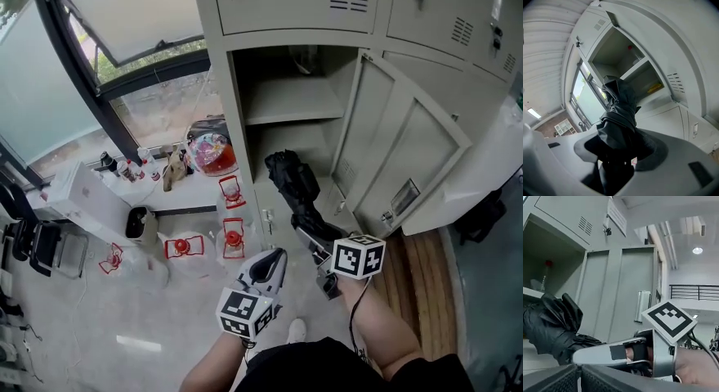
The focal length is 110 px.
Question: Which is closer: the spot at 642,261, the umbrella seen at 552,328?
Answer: The umbrella seen at 552,328.

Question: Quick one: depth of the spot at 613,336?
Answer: Approx. 32.9 cm.

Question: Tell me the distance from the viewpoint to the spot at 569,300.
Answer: Approx. 20.9 cm.

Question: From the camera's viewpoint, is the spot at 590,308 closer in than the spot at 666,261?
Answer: Yes.

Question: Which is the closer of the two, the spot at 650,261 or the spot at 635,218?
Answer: The spot at 650,261.

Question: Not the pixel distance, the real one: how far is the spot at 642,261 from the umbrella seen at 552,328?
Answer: Approx. 32.7 cm.

